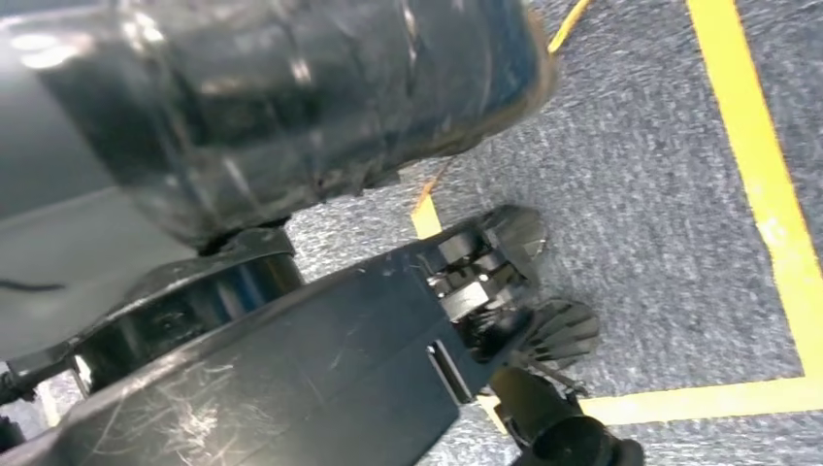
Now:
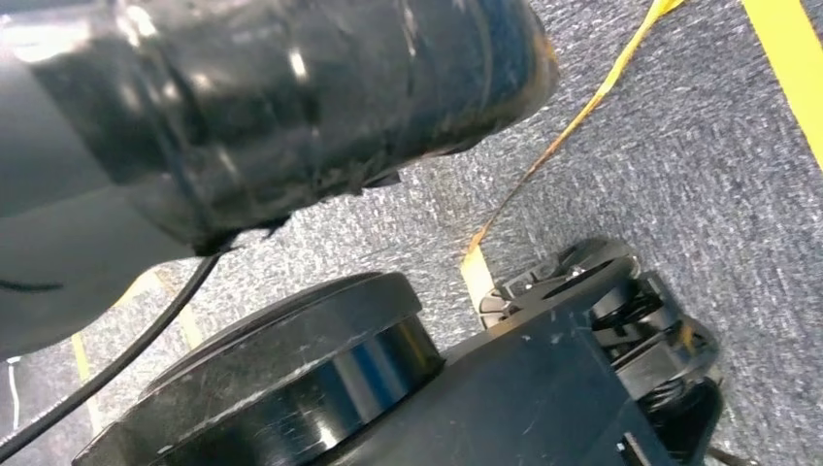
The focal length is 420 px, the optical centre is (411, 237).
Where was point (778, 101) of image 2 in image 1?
[700, 69]
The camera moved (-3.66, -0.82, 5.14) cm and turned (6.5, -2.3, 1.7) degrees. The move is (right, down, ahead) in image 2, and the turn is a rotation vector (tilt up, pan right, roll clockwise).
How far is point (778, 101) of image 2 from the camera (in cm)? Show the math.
In image 1: (700, 69)
Lens distortion: small
Without the rotation = (700, 69) rotated by (-6.5, 2.3, -1.7) degrees = (709, 110)
Shift in x = 709 - 778 = -69 px
Pixels from centre = 709 - 411 = 298 px
Depth = (focal length * move right - pixels from centre * move ahead) / shift = (420 * (-3.66) - 298 * 5.14) / (-69) = (-1537.2 - 1531.72) / (-69) = -3068.92 / (-69) = 44.5 cm
